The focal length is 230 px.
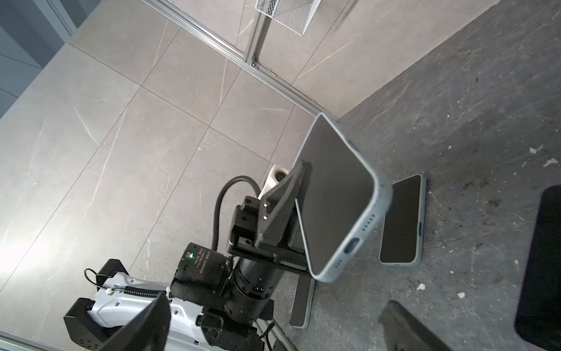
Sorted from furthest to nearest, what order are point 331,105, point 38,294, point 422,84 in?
1. point 331,105
2. point 38,294
3. point 422,84

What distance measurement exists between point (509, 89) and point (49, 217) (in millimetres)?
1053

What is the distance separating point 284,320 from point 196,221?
1.292 ft

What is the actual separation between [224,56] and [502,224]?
91.5 centimetres

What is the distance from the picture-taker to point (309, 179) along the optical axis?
0.21m

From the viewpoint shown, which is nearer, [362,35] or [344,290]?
[344,290]

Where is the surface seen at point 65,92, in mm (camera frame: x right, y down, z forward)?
(-662, -240, 700)

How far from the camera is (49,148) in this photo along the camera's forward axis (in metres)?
0.66

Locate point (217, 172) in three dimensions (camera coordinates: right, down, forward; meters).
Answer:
(-0.225, -0.009, 0.809)

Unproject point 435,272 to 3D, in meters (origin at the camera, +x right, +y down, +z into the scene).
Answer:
(0.209, 0.123, 0.314)

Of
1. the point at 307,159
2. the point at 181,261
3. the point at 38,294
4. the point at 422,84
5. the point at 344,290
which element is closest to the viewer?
the point at 307,159

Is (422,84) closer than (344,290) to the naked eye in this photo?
No

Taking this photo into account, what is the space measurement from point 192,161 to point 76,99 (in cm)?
38.3

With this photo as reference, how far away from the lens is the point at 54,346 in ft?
1.95

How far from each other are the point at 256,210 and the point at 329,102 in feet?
2.49

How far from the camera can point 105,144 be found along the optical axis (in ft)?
2.34

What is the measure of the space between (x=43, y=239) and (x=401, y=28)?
1085 millimetres

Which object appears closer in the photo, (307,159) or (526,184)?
(307,159)

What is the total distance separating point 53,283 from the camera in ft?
2.02

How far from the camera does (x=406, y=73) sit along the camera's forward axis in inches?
24.60

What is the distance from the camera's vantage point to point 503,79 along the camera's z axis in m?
0.36

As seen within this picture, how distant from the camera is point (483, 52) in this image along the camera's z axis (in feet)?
1.38

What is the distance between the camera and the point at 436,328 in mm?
283
